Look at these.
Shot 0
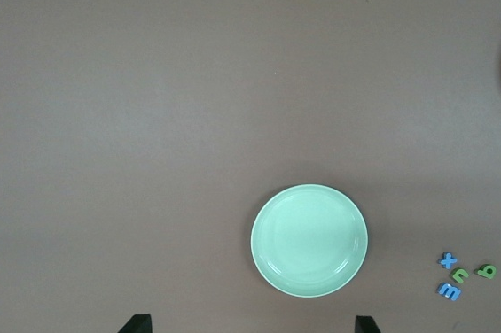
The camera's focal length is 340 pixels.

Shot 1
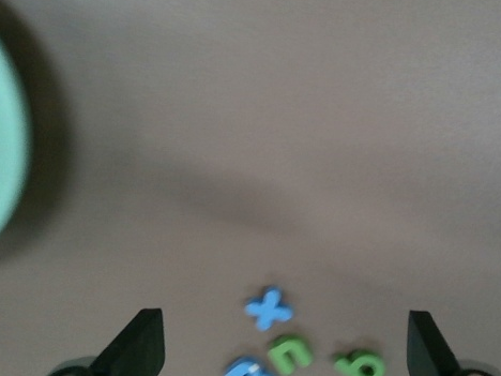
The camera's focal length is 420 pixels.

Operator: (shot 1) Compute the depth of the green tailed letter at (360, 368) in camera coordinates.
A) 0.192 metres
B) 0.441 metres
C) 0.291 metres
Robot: C
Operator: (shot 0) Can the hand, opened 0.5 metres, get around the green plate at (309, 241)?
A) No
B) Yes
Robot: B
